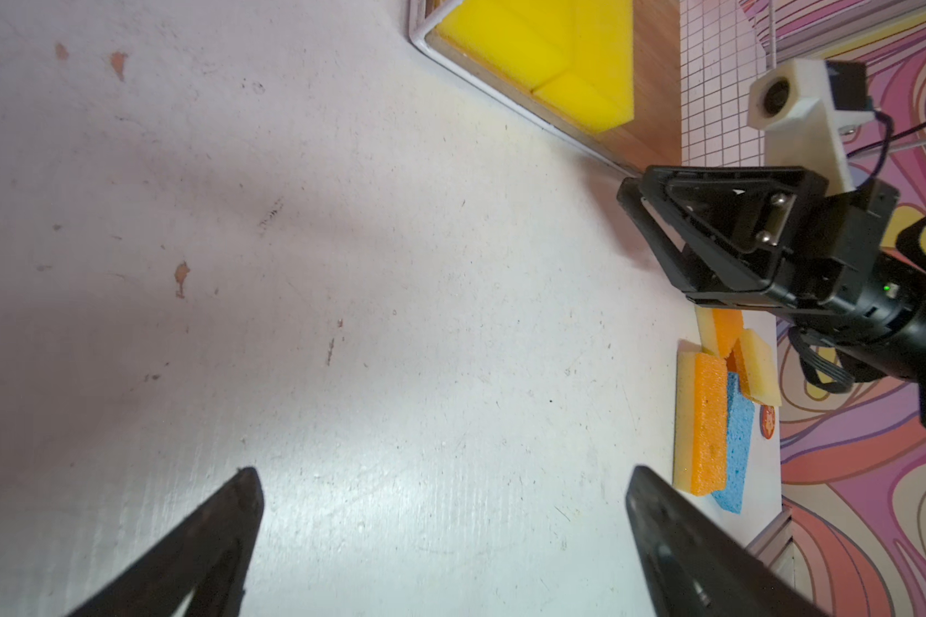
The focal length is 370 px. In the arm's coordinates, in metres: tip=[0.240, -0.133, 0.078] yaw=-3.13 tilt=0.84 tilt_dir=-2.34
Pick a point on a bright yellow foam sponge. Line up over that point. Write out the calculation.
Bright yellow foam sponge: pixel (545, 21)
Going straight down, the gripper lands at: (331, 428)
Offset right in the picture ≈ 0.085 m
Offset up in the picture ≈ 0.177 m
Picture right, in the arm's axes = (cos(yaw), sin(yaw)) = (cos(-3.13), sin(-3.13)) = (-1.000, -0.012)
Picture up, in the arm's axes = (-sin(yaw), cos(yaw)) = (0.012, -1.000)
Move = offset right · picture right + offset up · picture up = 0.085 · (-1.000, -0.012) + 0.177 · (0.012, -1.000) = (-0.083, -0.178) m
Goal = tip + move = (0.240, -0.133) + (-0.083, -0.178) = (0.157, -0.311) m
Distance to move = √((-0.083)² + (-0.178)²) = 0.196 m
Already lined up (within 0.02 m)? 0.196 ≥ 0.02, so no
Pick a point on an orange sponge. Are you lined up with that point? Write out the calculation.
Orange sponge: pixel (700, 459)
Going straight down, the gripper lands at: (331, 428)
Offset right in the picture ≈ 0.326 m
Offset up in the picture ≈ -0.075 m
Picture right, in the arm's axes = (cos(yaw), sin(yaw)) = (cos(-3.13), sin(-3.13)) = (-1.000, -0.012)
Picture up, in the arm's axes = (-sin(yaw), cos(yaw)) = (0.012, -1.000)
Move = offset right · picture right + offset up · picture up = 0.326 · (-1.000, -0.012) + (-0.075) · (0.012, -1.000) = (-0.327, 0.071) m
Goal = tip + move = (0.240, -0.133) + (-0.327, 0.071) = (-0.087, -0.062) m
Distance to move = √((-0.327)² + 0.071²) = 0.335 m
Lined up (within 0.02 m)? 0.335 ≥ 0.02, so no
